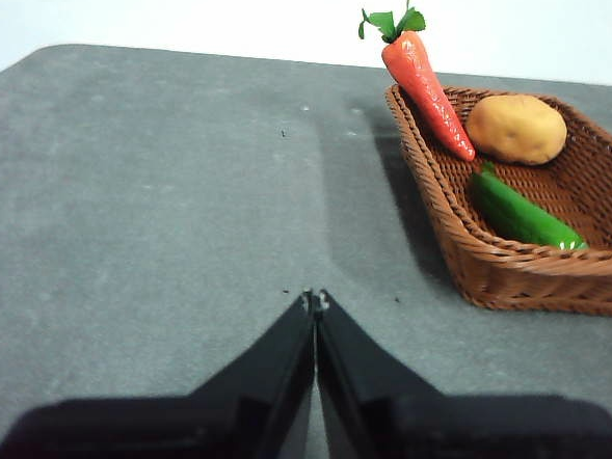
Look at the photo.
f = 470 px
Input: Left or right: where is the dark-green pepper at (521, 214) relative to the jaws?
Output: Right.
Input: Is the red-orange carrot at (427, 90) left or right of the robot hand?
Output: Right.
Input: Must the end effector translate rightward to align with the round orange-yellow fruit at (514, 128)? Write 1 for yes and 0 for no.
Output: 1
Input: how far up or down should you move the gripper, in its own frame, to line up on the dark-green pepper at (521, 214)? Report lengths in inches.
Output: 1.9 in down.
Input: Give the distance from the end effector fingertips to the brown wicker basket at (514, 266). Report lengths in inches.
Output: 6.3 in.
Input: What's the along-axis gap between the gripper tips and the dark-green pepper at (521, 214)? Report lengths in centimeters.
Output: 19.9 cm.
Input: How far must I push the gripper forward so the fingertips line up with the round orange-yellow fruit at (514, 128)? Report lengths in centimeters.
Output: 32.5 cm.
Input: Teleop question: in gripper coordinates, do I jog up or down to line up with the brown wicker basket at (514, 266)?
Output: Down.
